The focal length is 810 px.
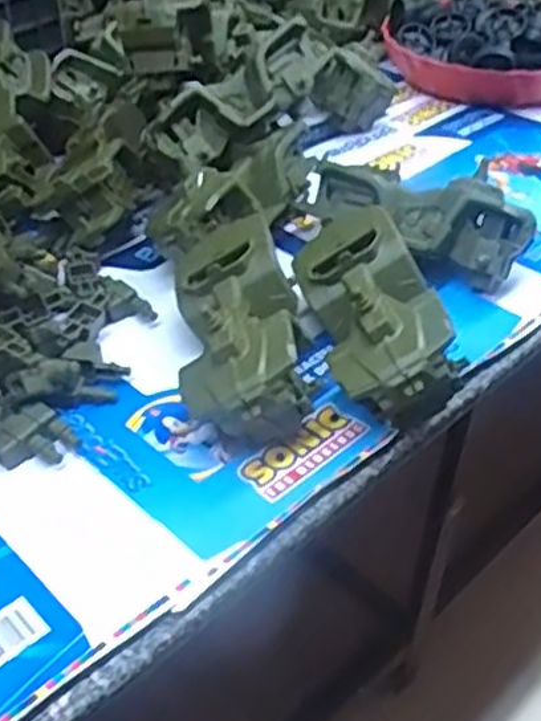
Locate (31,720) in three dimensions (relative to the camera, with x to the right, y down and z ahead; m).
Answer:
(-0.112, 0.168, 0.366)

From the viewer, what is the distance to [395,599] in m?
0.980

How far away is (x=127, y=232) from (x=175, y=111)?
0.106 meters

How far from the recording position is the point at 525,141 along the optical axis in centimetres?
83.6

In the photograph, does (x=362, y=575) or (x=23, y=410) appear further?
(x=362, y=575)

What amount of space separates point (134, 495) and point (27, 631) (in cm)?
10.1

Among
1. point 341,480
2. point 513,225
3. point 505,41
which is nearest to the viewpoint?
point 341,480

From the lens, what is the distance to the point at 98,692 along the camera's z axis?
0.381m

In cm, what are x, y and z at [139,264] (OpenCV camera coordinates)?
(-10.7, -7.8, 66.6)

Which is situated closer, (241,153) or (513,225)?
(513,225)

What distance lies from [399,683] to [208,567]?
0.798 metres

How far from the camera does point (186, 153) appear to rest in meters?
0.649

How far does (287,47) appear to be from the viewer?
2.241 ft

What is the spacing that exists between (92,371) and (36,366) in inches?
1.88

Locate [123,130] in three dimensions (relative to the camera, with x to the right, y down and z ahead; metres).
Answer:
(-0.127, -0.199, 0.717)

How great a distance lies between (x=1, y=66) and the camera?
0.696m

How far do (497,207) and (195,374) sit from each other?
0.262 metres

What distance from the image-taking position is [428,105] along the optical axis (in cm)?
90.3

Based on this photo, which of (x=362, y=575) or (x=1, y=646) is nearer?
(x=1, y=646)

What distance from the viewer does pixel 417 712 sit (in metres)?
1.090

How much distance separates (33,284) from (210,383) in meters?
0.170

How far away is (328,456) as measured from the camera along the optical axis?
49.9cm

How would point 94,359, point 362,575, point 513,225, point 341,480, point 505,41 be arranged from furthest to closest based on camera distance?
point 362,575, point 505,41, point 513,225, point 94,359, point 341,480
